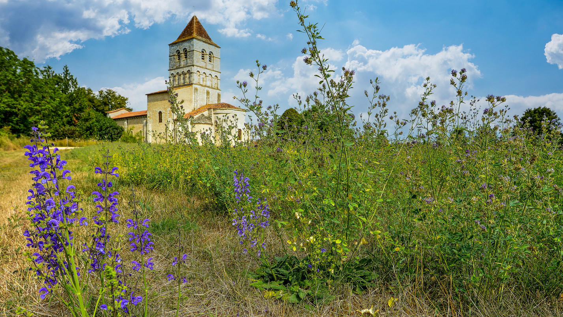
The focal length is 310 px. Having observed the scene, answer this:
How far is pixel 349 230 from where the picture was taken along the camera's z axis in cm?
244

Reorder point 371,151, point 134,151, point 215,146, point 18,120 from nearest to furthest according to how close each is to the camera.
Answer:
point 371,151, point 215,146, point 134,151, point 18,120

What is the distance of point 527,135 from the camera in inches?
168

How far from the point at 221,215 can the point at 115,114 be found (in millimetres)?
51678

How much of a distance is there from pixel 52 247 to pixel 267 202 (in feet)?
7.63

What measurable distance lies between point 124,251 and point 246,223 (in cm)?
141

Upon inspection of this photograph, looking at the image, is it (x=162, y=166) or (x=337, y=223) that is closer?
(x=337, y=223)

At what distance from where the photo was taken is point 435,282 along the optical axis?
2.43m

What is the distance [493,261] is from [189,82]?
48075 mm

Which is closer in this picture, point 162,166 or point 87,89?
point 162,166

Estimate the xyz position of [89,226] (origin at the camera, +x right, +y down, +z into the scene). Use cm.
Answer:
(-214, 78, 367)

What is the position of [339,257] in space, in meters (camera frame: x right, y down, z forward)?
(0.49, 0.82, 2.50)

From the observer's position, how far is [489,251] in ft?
6.28

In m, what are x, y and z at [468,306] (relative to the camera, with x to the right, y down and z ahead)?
(1.36, 1.08, 2.08)

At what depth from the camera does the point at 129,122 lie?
4811 centimetres

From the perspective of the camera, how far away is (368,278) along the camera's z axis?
2530mm

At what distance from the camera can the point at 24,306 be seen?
8.81ft

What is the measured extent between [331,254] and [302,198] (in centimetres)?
53

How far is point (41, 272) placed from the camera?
74.0 inches

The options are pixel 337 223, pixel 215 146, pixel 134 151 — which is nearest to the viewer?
pixel 337 223

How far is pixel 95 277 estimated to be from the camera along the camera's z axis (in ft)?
10.1

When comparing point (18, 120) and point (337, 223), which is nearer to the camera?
point (337, 223)

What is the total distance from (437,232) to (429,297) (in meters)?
0.51
